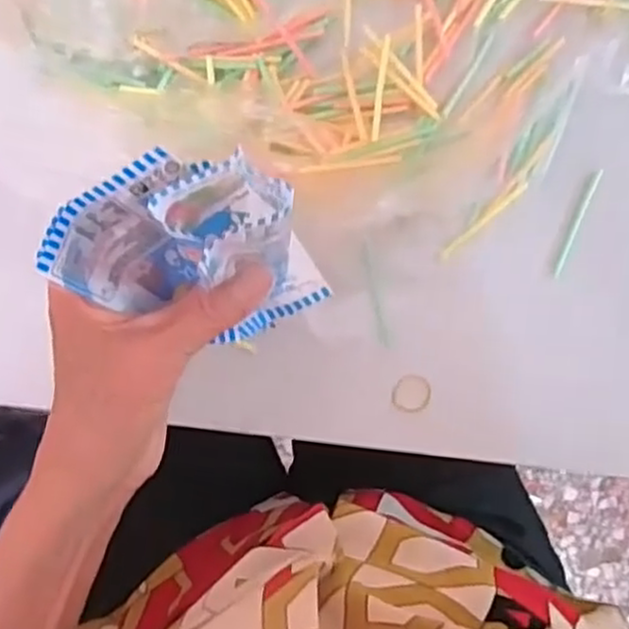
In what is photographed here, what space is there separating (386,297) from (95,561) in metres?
0.21

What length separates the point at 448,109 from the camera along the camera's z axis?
16.51 inches

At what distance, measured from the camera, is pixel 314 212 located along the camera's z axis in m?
0.40

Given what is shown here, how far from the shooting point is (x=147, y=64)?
0.41 m

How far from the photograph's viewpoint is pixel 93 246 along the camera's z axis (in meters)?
0.26

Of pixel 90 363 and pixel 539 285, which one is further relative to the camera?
pixel 539 285

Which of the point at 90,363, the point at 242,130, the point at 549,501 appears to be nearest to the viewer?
the point at 90,363

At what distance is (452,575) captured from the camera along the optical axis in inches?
14.62

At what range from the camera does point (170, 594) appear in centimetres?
44.6

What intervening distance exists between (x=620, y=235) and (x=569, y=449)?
12.3cm

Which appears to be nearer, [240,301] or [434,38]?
[240,301]

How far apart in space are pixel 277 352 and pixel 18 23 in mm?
235

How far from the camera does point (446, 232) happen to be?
415 millimetres

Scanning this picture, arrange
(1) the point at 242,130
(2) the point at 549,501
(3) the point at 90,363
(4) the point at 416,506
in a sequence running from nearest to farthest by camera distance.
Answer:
(3) the point at 90,363 → (1) the point at 242,130 → (4) the point at 416,506 → (2) the point at 549,501

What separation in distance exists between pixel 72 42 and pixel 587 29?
290 mm

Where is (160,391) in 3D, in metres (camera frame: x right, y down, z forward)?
(-0.060, 0.030, 0.272)

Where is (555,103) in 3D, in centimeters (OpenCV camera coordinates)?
(13.3, -11.7, 42.5)

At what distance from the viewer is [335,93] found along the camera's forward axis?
413 millimetres

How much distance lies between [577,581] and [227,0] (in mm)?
961

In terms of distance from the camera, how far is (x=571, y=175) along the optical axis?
42.5 cm

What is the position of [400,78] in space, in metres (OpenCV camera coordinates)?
(0.047, -0.132, 0.416)

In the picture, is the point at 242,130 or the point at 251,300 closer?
the point at 251,300

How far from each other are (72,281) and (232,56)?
21.4 centimetres
